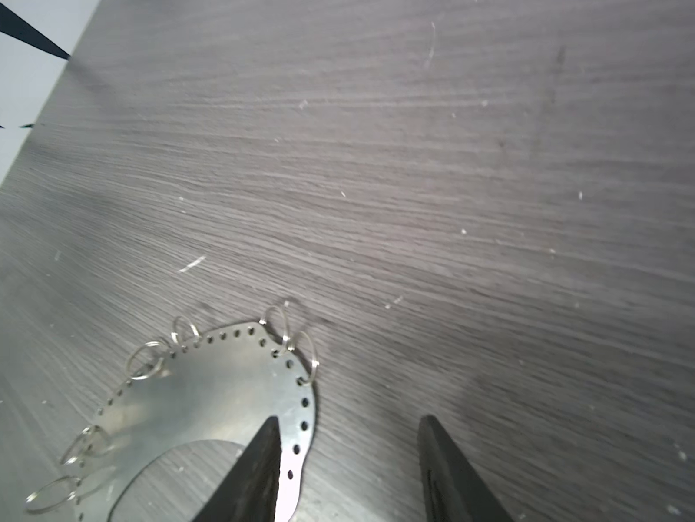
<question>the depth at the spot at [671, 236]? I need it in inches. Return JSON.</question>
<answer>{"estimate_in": 4}</answer>
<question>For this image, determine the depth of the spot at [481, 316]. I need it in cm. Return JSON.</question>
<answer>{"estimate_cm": 12}</answer>
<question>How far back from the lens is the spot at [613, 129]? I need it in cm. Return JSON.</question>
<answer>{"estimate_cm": 11}</answer>
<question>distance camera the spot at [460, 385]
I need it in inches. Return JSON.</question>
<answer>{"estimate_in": 4}</answer>
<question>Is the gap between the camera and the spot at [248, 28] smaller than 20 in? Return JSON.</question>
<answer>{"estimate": true}</answer>
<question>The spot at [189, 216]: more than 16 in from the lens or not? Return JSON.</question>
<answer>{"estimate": false}</answer>
